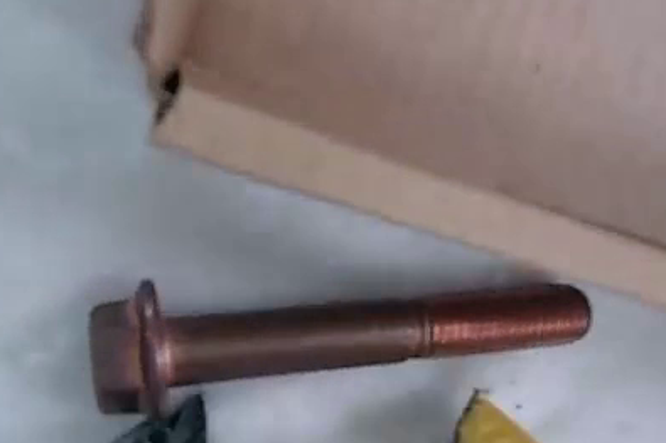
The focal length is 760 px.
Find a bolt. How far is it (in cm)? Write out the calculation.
Pixel: (331, 339)
Opposite edges: (90, 348), (537, 348)
Size in the image = 537 − 90 = 447 px
True size ≈ 7.4 cm
Distance from the camera = focal length × true size / size in the image = 760 × 7.4 / 447 = 12.6 cm
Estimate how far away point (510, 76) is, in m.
0.125
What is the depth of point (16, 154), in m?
0.116
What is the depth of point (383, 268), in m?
0.129
